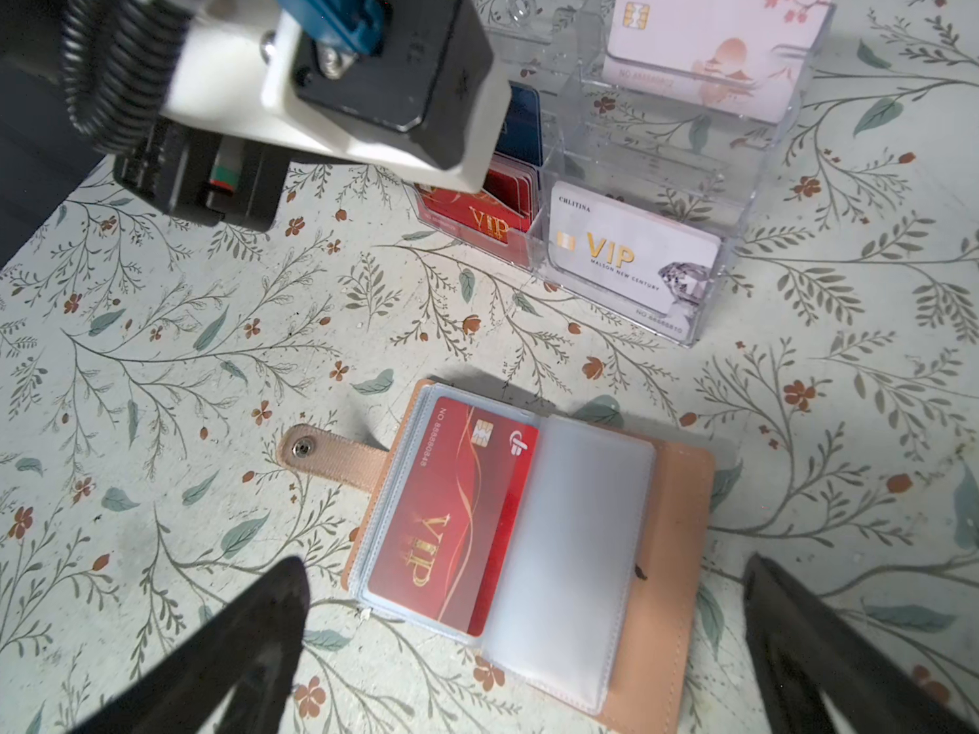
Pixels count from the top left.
Hey, how wide's the red VIP card at (443, 549) (cm)? Leave out the unit.

5.4

Can I get the width of the white VIP card at (649, 257) (cm)? Leave out the unit.

4.5

What would the white VIP card at (649, 257) measure tip to tip (cm)? Leave out the unit.

8.5

Find the real distance, not the image one, between the blue VIP card at (526, 134) and the pink VIP card at (718, 17). [cm] Leave out the unit.

9.9

